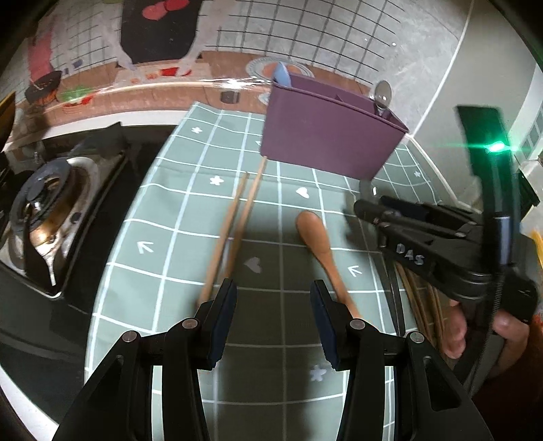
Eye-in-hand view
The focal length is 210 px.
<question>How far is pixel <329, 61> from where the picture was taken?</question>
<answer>25.7 centimeters</answer>
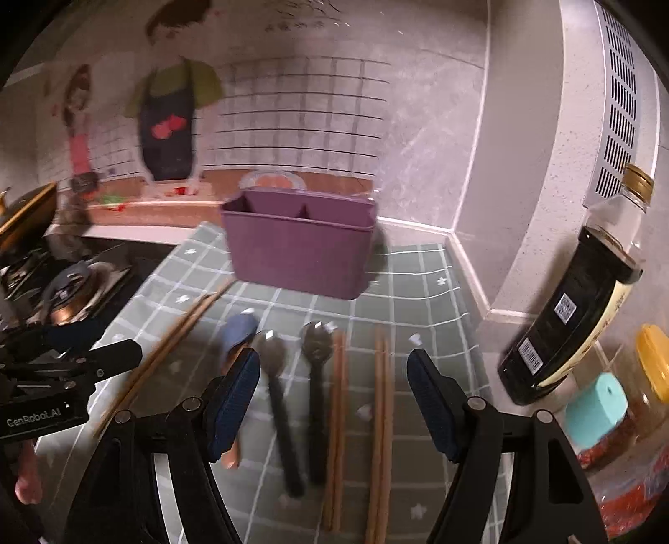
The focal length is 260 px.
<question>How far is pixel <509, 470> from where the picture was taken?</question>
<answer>14.6 centimeters</answer>
